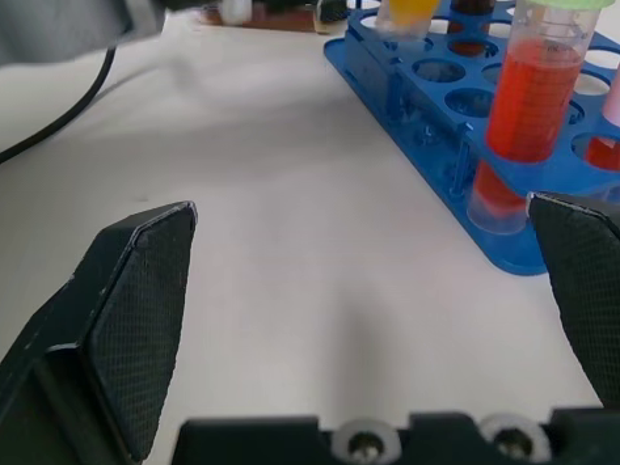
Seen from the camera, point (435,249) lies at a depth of 0.225 metres.
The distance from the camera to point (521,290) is 0.207 metres.
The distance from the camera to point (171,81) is 0.333 metres.
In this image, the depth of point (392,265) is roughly 0.218 metres.
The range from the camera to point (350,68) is 0.328 metres.
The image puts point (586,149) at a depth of 0.217 metres.
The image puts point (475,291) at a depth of 0.207 metres.
